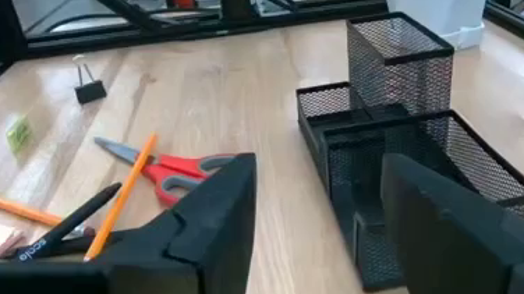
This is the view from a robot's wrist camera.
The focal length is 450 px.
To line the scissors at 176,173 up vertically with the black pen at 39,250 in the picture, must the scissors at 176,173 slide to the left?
Yes
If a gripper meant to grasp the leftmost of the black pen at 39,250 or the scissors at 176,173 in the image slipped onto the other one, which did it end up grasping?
The scissors
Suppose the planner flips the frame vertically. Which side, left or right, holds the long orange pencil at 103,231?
Left
